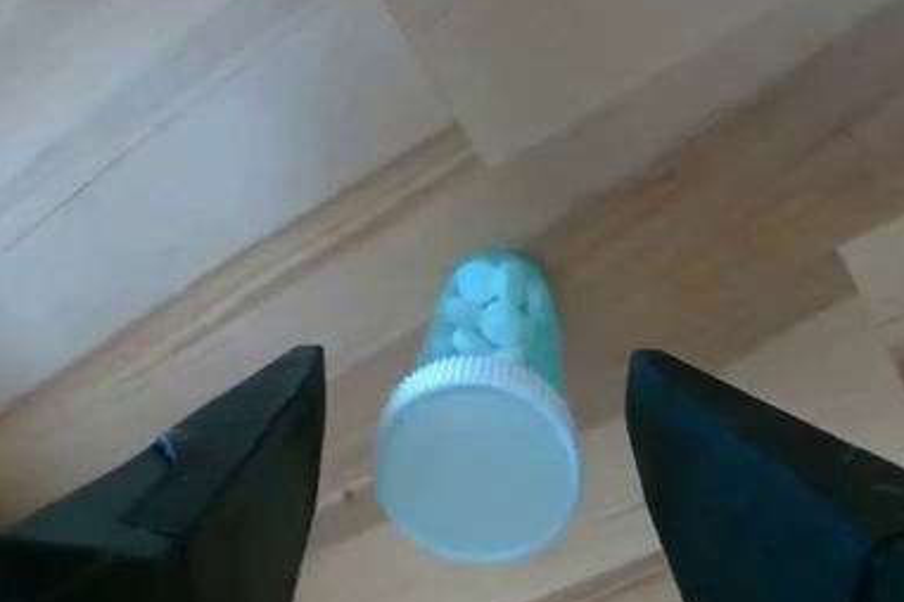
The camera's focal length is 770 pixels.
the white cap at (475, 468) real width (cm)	2.4
